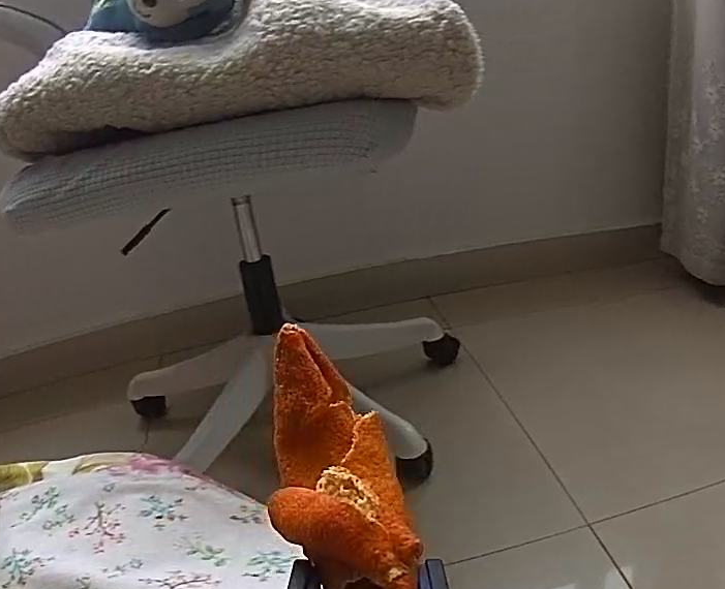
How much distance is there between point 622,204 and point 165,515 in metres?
1.318

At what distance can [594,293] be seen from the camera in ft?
4.398

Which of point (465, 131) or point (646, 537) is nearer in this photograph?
point (646, 537)

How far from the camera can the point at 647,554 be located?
665 millimetres

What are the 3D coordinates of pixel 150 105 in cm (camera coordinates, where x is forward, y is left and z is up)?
(61.3, 21.4, 20.1)

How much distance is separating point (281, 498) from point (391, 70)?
55.9 centimetres

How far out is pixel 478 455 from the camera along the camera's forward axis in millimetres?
892

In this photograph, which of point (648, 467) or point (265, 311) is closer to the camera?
point (648, 467)

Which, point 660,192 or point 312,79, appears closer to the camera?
point 312,79

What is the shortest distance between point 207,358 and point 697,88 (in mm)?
1070

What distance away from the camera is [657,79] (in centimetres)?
135.6

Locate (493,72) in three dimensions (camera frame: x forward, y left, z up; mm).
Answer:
(1303, -275, 487)

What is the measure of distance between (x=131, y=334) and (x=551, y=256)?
96.3cm

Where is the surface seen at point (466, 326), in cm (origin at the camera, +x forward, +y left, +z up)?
(127.2, -20.9, -6.1)

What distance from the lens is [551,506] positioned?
30.35 inches

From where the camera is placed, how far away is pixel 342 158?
0.639m

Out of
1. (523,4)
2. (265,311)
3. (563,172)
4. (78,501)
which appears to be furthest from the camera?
(563,172)

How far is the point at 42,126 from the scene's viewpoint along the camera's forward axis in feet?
2.100

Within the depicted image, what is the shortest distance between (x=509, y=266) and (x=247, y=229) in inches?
28.41

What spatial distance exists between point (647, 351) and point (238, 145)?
2.749ft

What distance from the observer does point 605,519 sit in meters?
0.732

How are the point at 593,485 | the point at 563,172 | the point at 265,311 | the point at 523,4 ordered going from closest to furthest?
1. the point at 593,485
2. the point at 265,311
3. the point at 523,4
4. the point at 563,172

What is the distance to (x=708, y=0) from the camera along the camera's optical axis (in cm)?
101.8
